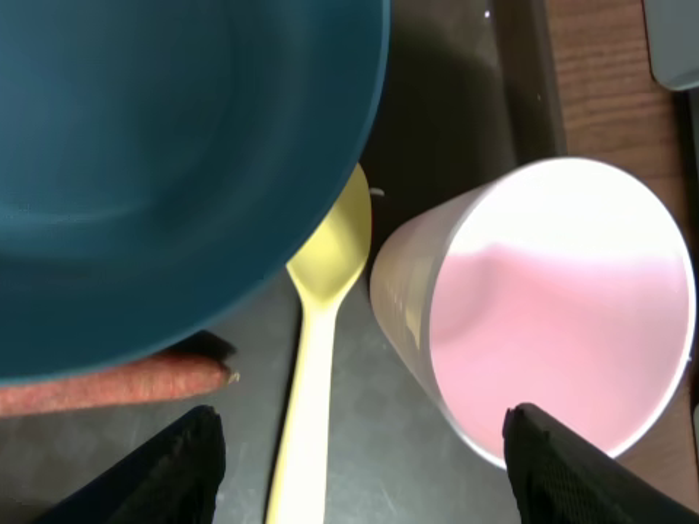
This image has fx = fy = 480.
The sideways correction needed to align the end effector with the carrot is 6.2 cm to the left.
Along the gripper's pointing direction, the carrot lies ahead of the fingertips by 5.5 cm.
